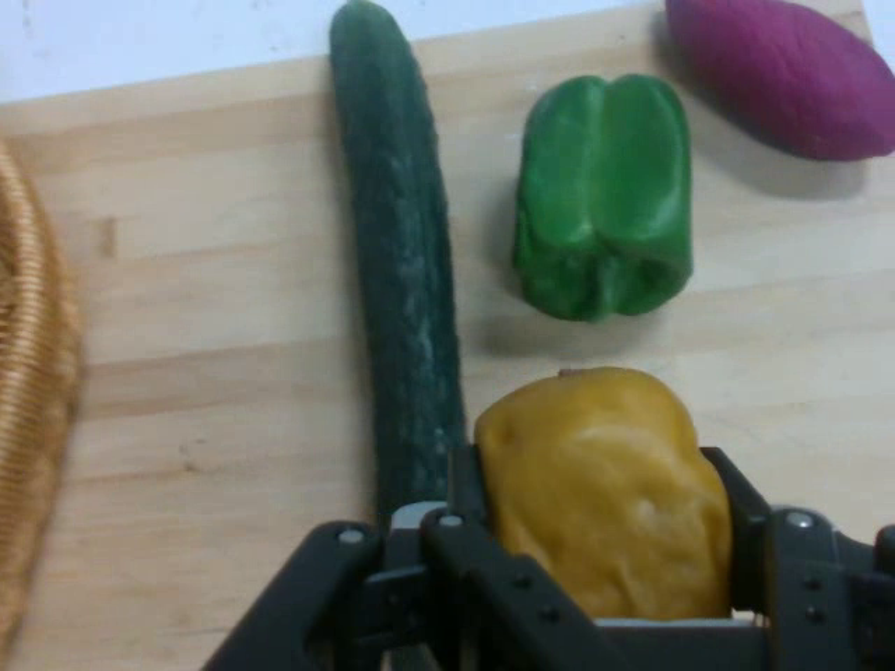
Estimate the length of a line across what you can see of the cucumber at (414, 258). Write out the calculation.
True span ~ 3.5 cm
Edges: (358, 264), (448, 255)
Span in pixels = sqrt((448 - 358)**2 + (264 - 255)**2) = 90 px
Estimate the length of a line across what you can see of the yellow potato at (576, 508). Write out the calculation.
True span ~ 4.1 cm
Edges: (494, 525), (719, 480)
Span in pixels = sqrt((719 - 494)**2 + (525 - 480)**2) = 229 px
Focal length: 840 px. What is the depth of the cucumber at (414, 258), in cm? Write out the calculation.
Depth = focal length * true span / span in pixels = 840 * 3.5 / 90 = 32.7 cm
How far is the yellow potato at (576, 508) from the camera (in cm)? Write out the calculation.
Depth = focal length * true span / span in pixels = 840 * 4.1 / 229 = 15.0 cm
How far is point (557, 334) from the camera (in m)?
0.335
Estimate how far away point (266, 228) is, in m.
0.367
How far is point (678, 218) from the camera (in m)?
0.283
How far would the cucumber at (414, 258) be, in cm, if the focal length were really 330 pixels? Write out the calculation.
Depth = focal length * true span / span in pixels = 330 * 3.5 / 90 = 12.8 cm
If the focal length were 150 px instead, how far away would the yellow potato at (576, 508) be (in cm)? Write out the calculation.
Depth = focal length * true span / span in pixels = 150 * 4.1 / 229 = 2.7 cm
